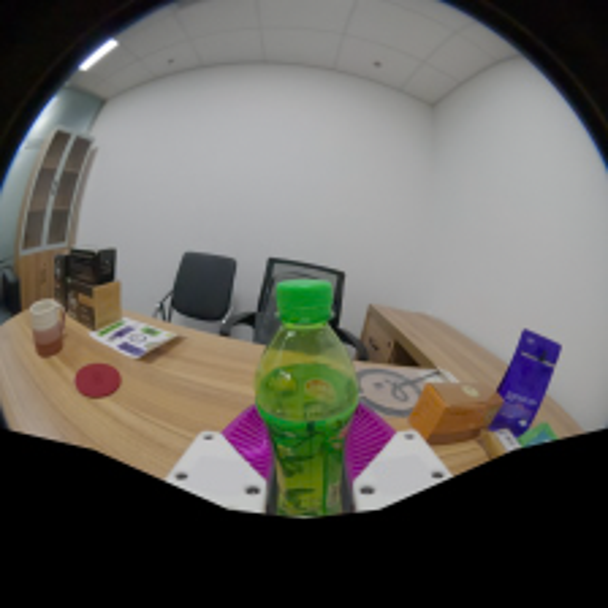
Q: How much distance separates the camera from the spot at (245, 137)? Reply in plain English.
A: Looks like 131 centimeters.
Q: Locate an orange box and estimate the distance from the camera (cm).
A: (457, 413), 24 centimeters
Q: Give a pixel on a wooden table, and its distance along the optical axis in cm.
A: (164, 403), 25 centimeters
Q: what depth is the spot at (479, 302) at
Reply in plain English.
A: About 94 centimeters.
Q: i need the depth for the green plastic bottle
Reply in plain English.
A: It's about 9 centimeters away.
